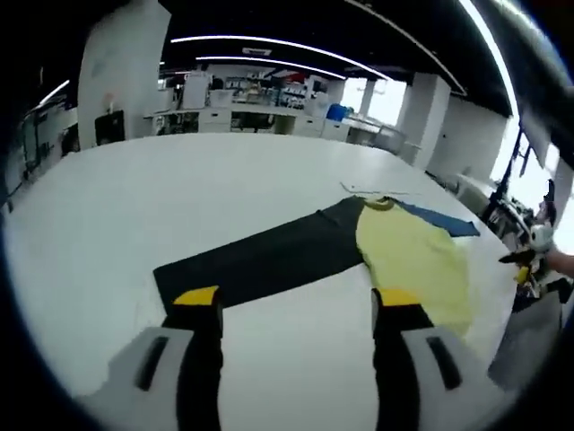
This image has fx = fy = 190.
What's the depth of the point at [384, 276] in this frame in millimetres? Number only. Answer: 268
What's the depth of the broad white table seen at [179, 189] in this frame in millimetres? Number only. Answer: 386
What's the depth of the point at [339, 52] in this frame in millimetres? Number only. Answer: 3861
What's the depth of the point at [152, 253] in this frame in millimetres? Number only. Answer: 228
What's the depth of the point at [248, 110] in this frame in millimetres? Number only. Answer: 2034
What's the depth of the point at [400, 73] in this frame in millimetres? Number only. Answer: 3893
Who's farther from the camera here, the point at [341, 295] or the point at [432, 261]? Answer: point at [432, 261]
